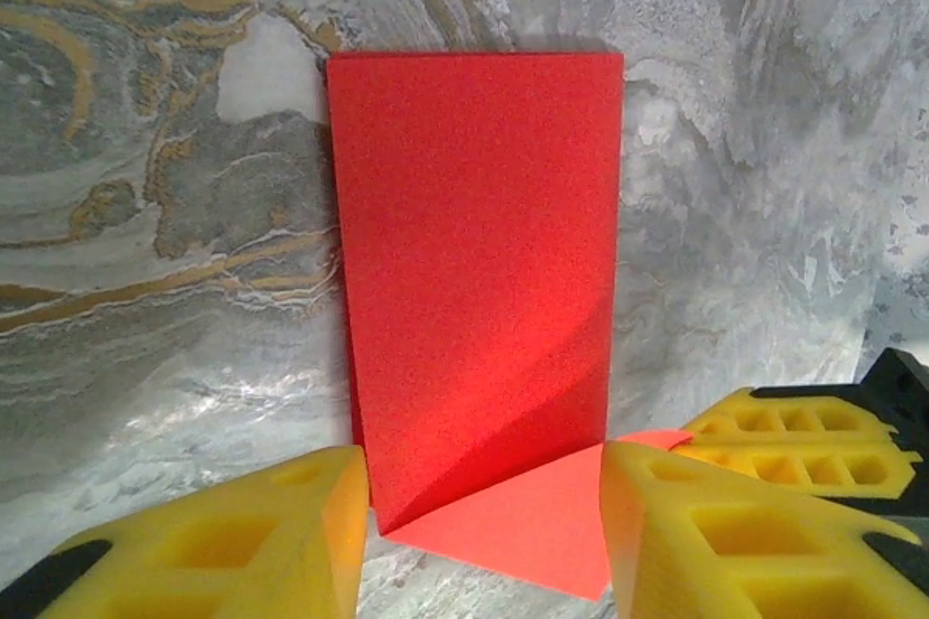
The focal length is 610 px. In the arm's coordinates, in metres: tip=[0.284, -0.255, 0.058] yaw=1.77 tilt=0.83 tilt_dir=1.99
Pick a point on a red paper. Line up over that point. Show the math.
Red paper: at (480, 159)
Going straight down, the gripper lands at: (317, 377)
Gap right in the image ≈ 0.039 m
Gap up in the image ≈ 0.040 m
Image right, in the arm's axes = (cos(yaw), sin(yaw)) = (cos(1.77), sin(1.77)) = (-0.198, 0.980)
Image up, in the arm's axes = (-sin(yaw), cos(yaw)) = (-0.980, -0.198)
Move = gap right × image right + gap up × image up = 0.039 × (-0.198, 0.980) + 0.040 × (-0.980, -0.198) = (-0.047, 0.030) m
Goal = tip + move = (0.284, -0.255) + (-0.047, 0.030) = (0.237, -0.225) m
Distance to move = √((-0.047)² + 0.030²) = 0.056 m
Lined up before the move (within 0.02 m)? 0.056 ≥ 0.02, so no
